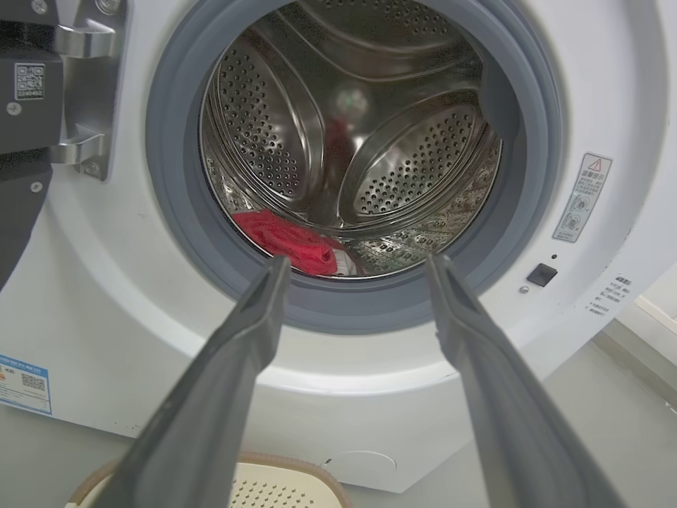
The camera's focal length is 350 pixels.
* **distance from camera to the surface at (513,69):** 23.8 centimeters.
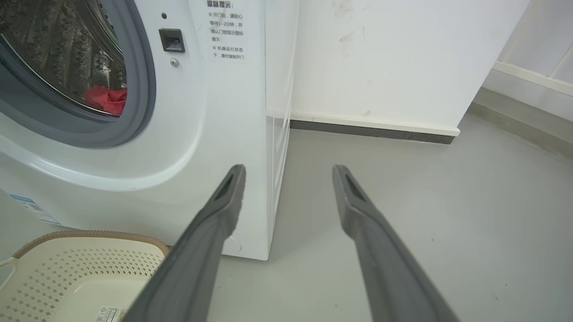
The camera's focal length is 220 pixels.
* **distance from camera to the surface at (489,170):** 79.9 centimeters.
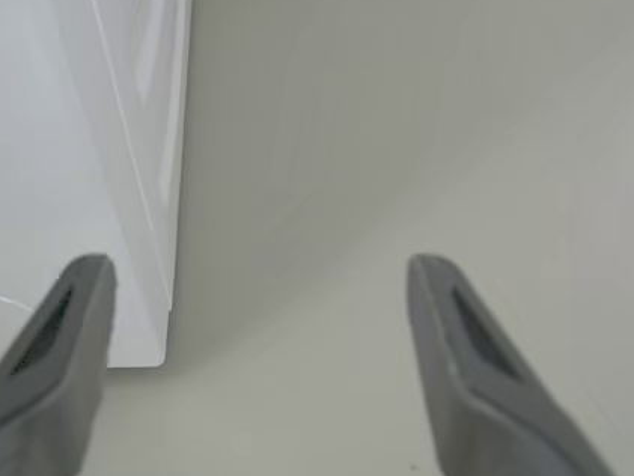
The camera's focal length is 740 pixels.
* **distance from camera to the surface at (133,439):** 49.5 centimeters.
